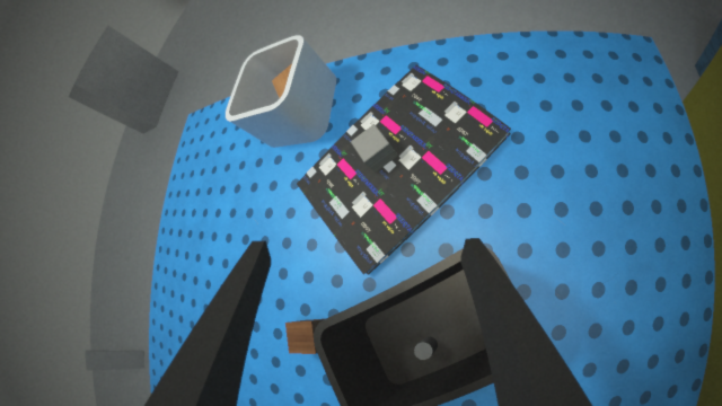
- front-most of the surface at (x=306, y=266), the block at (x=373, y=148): The block at (x=373, y=148).
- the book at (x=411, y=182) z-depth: 10.6 inches.
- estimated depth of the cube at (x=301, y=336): 9.9 inches.
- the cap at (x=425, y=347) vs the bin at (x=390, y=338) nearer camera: The cap.
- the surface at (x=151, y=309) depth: 16.9 inches.
